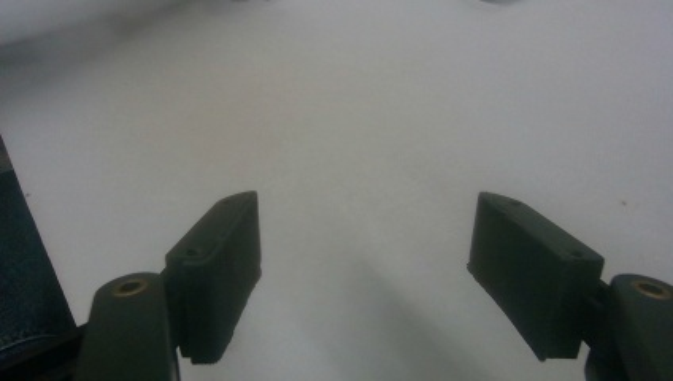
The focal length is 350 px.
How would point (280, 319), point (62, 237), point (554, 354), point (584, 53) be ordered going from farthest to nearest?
point (584, 53), point (62, 237), point (280, 319), point (554, 354)

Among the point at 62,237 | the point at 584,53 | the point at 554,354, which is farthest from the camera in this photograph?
the point at 584,53

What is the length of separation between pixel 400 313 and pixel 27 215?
225mm

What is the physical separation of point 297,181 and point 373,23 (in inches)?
6.44

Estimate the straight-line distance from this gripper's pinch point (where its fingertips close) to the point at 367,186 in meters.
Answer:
0.08

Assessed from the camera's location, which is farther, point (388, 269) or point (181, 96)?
point (181, 96)

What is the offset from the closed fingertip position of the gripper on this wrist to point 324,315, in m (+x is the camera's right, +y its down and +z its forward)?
(-0.014, 0.050, 0.045)

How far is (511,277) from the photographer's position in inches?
3.42

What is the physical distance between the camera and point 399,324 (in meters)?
0.15

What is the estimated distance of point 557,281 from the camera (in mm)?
73

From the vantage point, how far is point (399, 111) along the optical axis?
225mm

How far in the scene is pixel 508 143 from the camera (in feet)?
0.67

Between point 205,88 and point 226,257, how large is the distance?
0.21 meters

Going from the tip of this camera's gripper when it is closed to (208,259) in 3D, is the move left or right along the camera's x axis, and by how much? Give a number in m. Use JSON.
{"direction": "left", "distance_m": 0.034}

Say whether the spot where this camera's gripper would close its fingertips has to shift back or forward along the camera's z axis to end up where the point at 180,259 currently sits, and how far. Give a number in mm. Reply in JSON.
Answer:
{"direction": "back", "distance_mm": 43}

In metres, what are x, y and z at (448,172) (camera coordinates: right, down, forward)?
(0.064, -0.010, 0.195)

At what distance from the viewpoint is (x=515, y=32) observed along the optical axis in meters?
0.26

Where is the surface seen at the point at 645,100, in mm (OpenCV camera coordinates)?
(191, -55, 212)

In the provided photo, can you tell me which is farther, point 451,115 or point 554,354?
point 451,115

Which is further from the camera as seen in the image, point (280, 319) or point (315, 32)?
point (315, 32)

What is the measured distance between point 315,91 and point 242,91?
0.177 ft

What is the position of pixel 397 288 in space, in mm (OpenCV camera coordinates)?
(29, 46, 161)

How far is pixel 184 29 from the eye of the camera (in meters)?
0.30

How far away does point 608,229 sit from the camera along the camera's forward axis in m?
0.17

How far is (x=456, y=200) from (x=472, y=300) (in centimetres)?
5.4

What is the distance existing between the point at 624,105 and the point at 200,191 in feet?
0.86

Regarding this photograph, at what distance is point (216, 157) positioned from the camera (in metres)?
0.22
